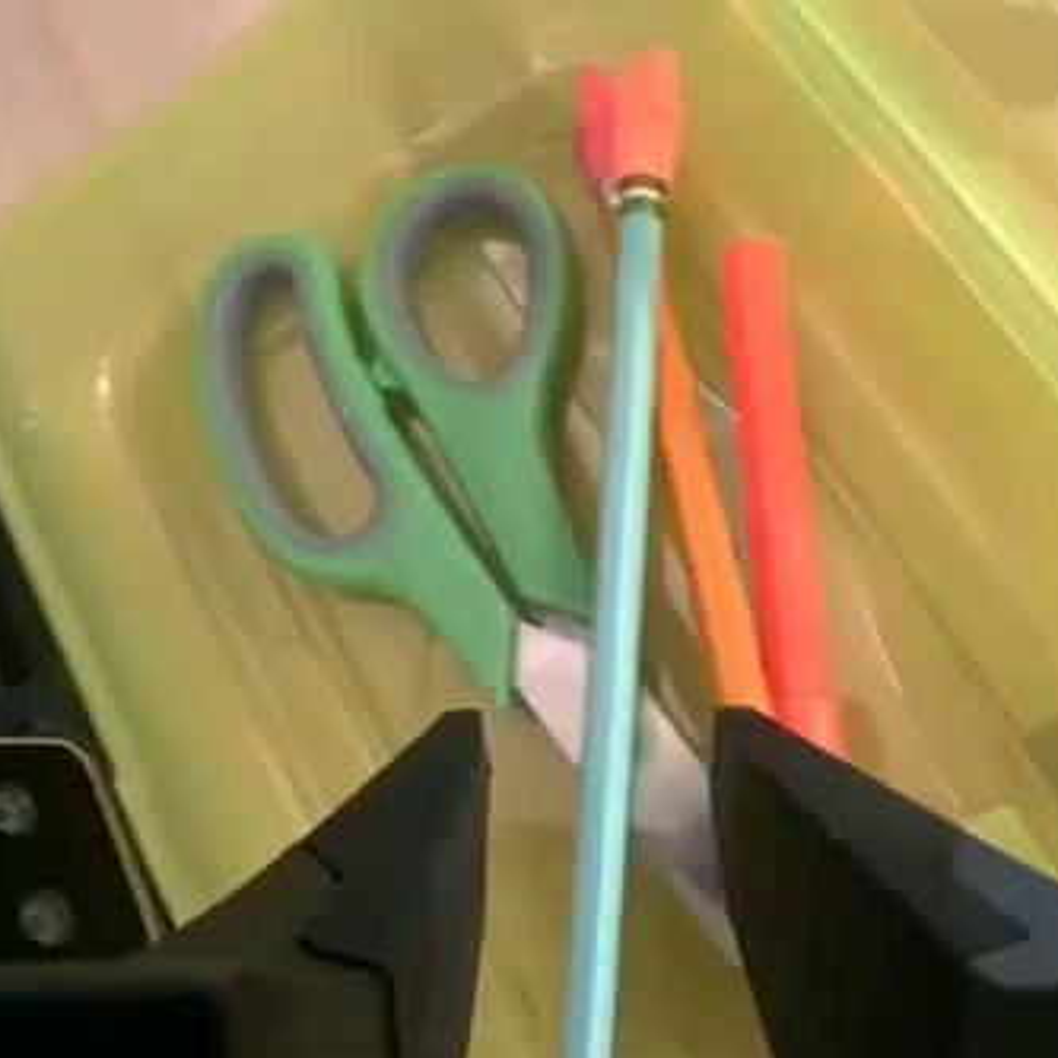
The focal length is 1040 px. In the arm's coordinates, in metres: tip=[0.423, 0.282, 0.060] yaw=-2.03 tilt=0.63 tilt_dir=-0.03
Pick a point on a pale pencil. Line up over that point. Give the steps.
Pale pencil: at (598, 792)
Spot straight below the gripper: (690, 764)
Gap right in the picture ~ -0.010 m
Gap up in the picture ~ -0.004 m
Picture right, in the arm's axes = (cos(yaw), sin(yaw)) = (cos(-2.03), sin(-2.03)) = (-0.443, -0.896)
Picture up, in the arm's axes = (-sin(yaw), cos(yaw)) = (0.896, -0.443)
Move = gap right * picture right + gap up * picture up = -0.010 * (-0.443, -0.896) + (-0.004) * (0.896, -0.443) = (0.001, 0.011) m
New position = tip + move = (0.423, 0.282) + (0.001, 0.011) = (0.424, 0.293) m
Length of the move = sqrt(0.001**2 + 0.011**2) = 0.011 m
Lined up before moving (within 0.02 m)? 0.011 < 0.02, so yes
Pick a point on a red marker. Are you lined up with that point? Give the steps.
Red marker: at (779, 478)
Spot straight below the gripper: (690, 764)
Gap right in the picture ~ 0.016 m
Gap up in the picture ~ 0.045 m
Picture right, in the arm's axes = (cos(yaw), sin(yaw)) = (cos(-2.03), sin(-2.03)) = (-0.443, -0.896)
Picture up, in the arm's axes = (-sin(yaw), cos(yaw)) = (0.896, -0.443)
Move = gap right * picture right + gap up * picture up = 0.016 * (-0.443, -0.896) + 0.045 * (0.896, -0.443) = (0.033, -0.034) m
New position = tip + move = (0.423, 0.282) + (0.033, -0.034) = (0.456, 0.248) m
Length of the move = sqrt(0.033**2 + (-0.034)**2) = 0.047 m
Lined up (within 0.02 m)? 0.047 >= 0.02, so no
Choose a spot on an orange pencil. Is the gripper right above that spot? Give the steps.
Orange pencil: at (703, 589)
Spot straight below the gripper: (690, 764)
Gap right in the picture ~ 0.003 m
Gap up in the picture ~ 0.027 m
Picture right, in the arm's axes = (cos(yaw), sin(yaw)) = (cos(-2.03), sin(-2.03)) = (-0.443, -0.896)
Picture up, in the arm's axes = (-sin(yaw), cos(yaw)) = (0.896, -0.443)
Move = gap right * picture right + gap up * picture up = 0.003 * (-0.443, -0.896) + 0.027 * (0.896, -0.443) = (0.023, -0.015) m
New position = tip + move = (0.423, 0.282) + (0.023, -0.015) = (0.446, 0.267) m
Length of the move = sqrt(0.023**2 + (-0.015)**2) = 0.027 m
Lined up (within 0.02 m)? 0.027 >= 0.02, so no
